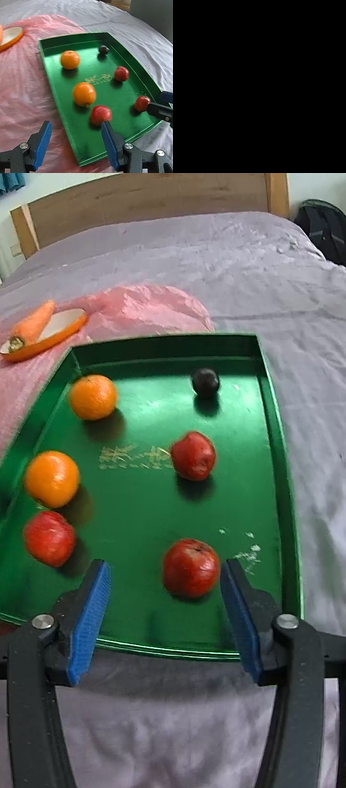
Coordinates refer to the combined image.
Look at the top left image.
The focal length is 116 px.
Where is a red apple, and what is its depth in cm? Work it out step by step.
Pixel: (101, 114)
Edge pixels: (98, 125), (104, 105)
Span in pixels = √((104 − 98)² + (125 − 105)²) = 21 px
Physical span ≈ 3.4 cm
Distance = focal length × physical span ÷ span in pixels = 116 × 3.4 ÷ 21 = 18.8 cm
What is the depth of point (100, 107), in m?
0.18
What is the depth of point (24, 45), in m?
0.30
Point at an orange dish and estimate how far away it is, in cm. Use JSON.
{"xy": [4, 41], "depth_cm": 33.0}
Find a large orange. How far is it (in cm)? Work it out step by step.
Pixel: (84, 94)
Edge pixels: (72, 94), (96, 94)
Span in pixels = 96 − 72 = 24 px
Physical span ≈ 4.1 cm
Distance = focal length × physical span ÷ span in pixels = 116 × 4.1 ÷ 24 = 19.8 cm
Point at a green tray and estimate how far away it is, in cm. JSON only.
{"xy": [131, 132], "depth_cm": 18.6}
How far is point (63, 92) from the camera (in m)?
0.23
